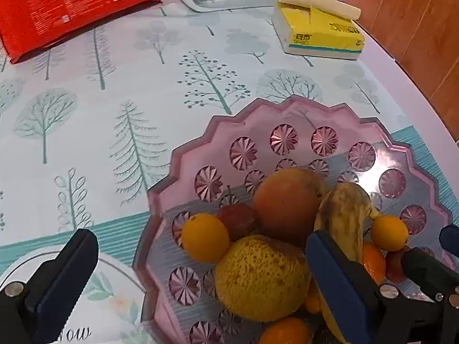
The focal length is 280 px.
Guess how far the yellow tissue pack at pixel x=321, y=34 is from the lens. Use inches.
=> 13.8
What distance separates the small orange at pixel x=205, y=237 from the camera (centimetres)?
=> 18.2
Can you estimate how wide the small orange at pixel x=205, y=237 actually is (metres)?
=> 0.035
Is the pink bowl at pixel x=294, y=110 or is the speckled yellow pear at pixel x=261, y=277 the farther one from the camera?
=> pink bowl
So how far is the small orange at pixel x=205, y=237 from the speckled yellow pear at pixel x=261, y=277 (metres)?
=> 0.047
